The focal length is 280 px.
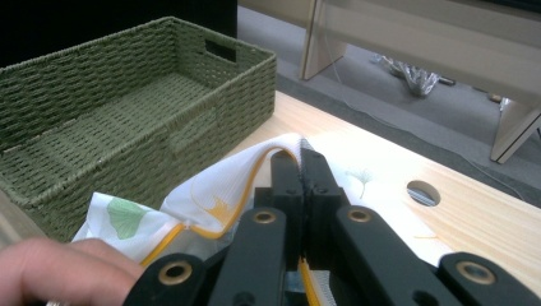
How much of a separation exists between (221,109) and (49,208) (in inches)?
8.78

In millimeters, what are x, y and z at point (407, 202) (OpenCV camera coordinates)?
(201, 71, 402)

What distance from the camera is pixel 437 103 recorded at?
1842 millimetres

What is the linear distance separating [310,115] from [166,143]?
297 mm

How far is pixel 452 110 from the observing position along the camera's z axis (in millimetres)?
1797

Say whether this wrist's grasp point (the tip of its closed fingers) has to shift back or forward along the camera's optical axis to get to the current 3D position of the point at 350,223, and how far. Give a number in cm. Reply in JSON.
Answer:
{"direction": "back", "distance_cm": 4.5}

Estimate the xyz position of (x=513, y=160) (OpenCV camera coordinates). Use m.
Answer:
(1.309, 0.037, 1.478)

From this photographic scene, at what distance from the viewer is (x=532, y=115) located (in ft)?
4.167

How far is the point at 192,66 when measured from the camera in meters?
0.582

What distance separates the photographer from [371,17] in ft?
4.800

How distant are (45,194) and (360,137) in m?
0.449

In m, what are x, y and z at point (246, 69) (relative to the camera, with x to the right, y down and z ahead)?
(-0.042, -0.152, 0.505)

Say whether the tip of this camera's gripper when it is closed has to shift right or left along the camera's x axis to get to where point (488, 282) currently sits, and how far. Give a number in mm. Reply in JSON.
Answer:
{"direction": "right", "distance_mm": 32}

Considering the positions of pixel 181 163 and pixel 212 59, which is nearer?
pixel 181 163

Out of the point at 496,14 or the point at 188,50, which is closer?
the point at 188,50

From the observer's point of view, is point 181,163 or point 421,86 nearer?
point 181,163

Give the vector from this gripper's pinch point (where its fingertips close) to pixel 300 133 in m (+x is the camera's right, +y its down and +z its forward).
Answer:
(0.046, -0.042, 0.385)

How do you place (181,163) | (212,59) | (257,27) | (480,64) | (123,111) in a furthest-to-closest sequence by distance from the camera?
(257,27), (480,64), (212,59), (123,111), (181,163)

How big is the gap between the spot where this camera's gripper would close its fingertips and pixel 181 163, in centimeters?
28.2

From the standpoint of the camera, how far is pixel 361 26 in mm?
1519

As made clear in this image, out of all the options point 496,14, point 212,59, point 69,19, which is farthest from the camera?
point 496,14

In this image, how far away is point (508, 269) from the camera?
0.340 metres

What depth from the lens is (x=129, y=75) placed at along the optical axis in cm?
52.4

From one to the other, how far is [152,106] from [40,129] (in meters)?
0.174

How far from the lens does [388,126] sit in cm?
163.5

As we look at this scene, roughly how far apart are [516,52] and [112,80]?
1540 millimetres

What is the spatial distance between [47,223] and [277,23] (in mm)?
2720
